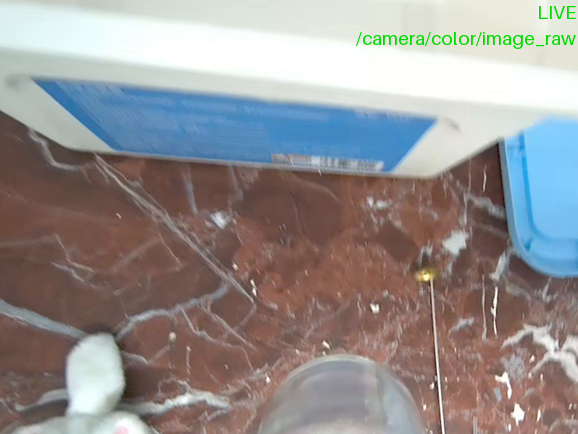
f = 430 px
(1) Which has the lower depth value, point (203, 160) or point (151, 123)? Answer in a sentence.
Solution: Of point (151, 123) and point (203, 160), the one nearer the lens is point (151, 123).
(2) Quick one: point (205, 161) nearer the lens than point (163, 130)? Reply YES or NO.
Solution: NO
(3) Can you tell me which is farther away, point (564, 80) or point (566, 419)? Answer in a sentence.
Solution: Given point (564, 80) and point (566, 419), the farther one from the lens is point (566, 419).
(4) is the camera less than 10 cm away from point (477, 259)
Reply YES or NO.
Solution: NO
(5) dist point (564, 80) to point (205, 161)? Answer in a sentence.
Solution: Point (564, 80) and point (205, 161) sit about 22.8 cm from each other.
